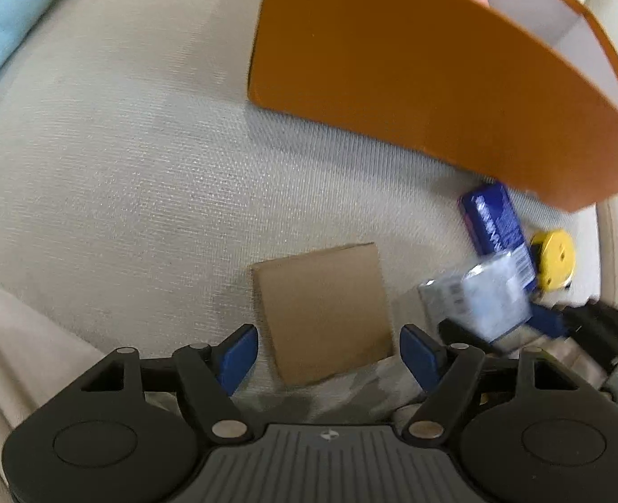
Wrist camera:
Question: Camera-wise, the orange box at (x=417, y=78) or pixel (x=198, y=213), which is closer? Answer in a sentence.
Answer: The orange box at (x=417, y=78) is closer.

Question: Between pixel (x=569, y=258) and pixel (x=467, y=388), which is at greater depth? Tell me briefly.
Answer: Pixel (x=569, y=258), I'd say.

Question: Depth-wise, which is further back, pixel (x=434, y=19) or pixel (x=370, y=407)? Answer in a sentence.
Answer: That would be pixel (x=370, y=407).

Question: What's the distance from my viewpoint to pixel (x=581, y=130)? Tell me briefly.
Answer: About 14 cm.

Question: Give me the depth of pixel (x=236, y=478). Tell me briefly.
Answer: Close to 5 cm.

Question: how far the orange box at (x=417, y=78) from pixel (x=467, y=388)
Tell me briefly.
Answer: About 14 cm, straight-line.

